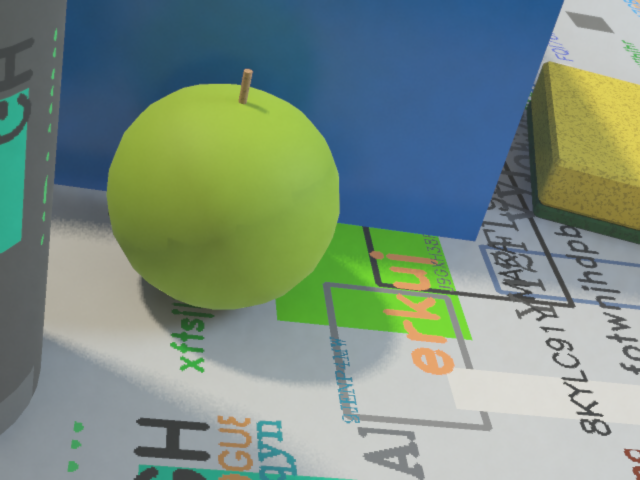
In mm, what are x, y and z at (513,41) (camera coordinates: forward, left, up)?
(332, -65, 67)

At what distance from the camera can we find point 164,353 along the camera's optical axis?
0.958 feet

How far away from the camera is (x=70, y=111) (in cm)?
33.5

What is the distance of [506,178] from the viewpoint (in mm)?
428

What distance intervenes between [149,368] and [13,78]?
0.386 feet

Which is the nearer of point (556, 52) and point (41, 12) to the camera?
point (41, 12)

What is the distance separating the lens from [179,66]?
32.9cm

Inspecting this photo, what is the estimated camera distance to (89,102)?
334mm

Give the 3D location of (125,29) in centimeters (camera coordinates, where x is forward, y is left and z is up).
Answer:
(32.0, 6.3, 6.9)

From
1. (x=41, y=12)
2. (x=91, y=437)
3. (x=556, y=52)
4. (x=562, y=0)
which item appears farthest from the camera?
(x=556, y=52)

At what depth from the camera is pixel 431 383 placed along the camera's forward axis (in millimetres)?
306

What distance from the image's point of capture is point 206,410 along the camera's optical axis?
0.276 meters

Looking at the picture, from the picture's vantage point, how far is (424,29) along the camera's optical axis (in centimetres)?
32.8

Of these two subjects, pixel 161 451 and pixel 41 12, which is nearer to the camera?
pixel 41 12

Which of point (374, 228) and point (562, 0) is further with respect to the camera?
point (374, 228)

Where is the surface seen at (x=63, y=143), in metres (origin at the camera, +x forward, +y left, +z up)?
(0.342, 0.089, 0.034)

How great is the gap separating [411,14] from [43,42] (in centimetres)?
15.8

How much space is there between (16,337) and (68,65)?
0.123m

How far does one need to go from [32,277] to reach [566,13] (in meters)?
0.483

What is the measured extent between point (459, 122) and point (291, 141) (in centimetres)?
8.8

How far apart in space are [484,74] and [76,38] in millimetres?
138

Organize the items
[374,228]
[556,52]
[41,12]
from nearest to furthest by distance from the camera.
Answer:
1. [41,12]
2. [374,228]
3. [556,52]

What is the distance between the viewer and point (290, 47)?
0.328 metres
